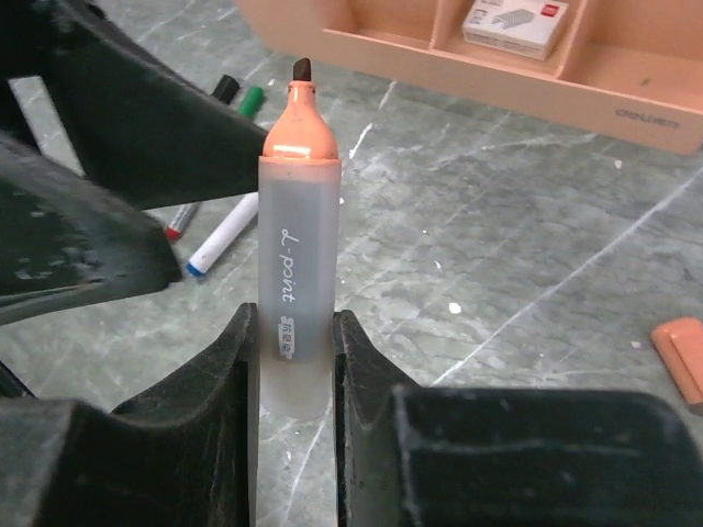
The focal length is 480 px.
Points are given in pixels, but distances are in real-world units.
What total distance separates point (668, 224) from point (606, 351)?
0.266 ft

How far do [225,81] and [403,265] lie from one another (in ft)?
0.72

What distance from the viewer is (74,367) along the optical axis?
37.2 cm

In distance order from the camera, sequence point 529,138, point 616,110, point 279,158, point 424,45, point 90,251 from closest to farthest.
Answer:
1. point 90,251
2. point 279,158
3. point 616,110
4. point 529,138
5. point 424,45

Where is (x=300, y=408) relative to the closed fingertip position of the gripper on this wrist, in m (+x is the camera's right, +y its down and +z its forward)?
(-0.001, 0.028, 0.002)

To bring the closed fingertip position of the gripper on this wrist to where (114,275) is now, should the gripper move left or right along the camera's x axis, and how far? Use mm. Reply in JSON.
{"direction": "left", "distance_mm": 30}

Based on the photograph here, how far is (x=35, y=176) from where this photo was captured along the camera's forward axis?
0.266ft

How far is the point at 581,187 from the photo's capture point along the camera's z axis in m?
0.30

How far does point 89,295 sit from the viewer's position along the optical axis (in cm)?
9.0

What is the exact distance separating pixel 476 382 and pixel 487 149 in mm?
151

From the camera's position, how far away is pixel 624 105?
27.0 cm

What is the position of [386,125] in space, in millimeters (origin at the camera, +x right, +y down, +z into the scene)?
(25, -100, 349)

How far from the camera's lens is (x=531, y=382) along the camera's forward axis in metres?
0.28

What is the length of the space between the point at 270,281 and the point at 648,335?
229mm

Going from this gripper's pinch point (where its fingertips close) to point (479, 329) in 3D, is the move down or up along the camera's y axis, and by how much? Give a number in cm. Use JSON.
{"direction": "down", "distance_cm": 2.2}

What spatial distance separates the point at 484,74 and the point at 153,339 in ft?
0.98

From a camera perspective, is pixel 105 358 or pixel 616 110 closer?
pixel 616 110

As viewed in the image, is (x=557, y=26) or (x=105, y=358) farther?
(x=105, y=358)

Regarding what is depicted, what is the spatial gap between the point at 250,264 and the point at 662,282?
0.26m

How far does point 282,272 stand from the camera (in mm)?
132

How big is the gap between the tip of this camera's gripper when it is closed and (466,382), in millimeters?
169

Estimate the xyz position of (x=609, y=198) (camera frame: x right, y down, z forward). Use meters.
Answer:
(0.153, -0.039, 0.292)

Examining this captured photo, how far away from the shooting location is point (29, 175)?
0.08m

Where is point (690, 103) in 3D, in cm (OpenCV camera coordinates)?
(20.0, -9.5, 29.2)

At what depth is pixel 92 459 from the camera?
4.1 cm

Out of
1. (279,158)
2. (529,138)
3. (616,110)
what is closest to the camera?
(279,158)

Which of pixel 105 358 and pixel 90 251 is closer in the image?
pixel 90 251
